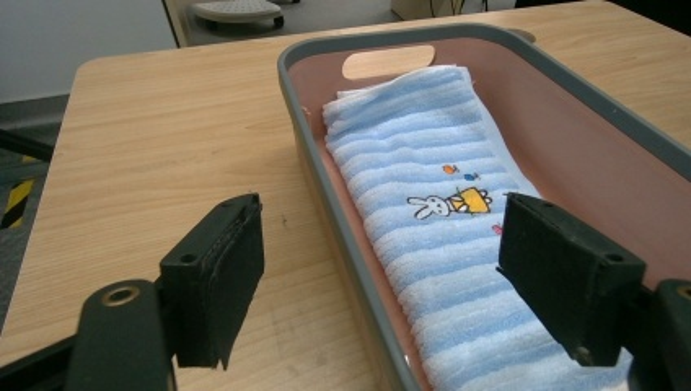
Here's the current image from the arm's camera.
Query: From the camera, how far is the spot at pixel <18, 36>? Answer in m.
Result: about 1.052 metres
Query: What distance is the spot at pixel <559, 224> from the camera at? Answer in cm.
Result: about 8.2 centimetres
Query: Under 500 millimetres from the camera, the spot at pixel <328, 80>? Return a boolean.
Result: true
